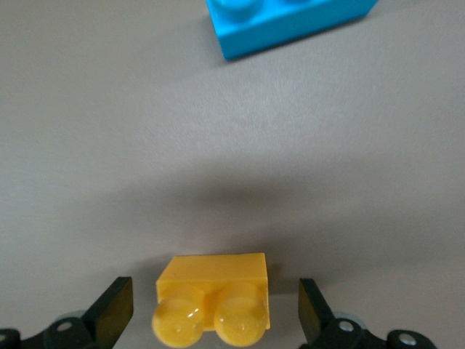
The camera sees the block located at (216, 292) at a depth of 153 mm.
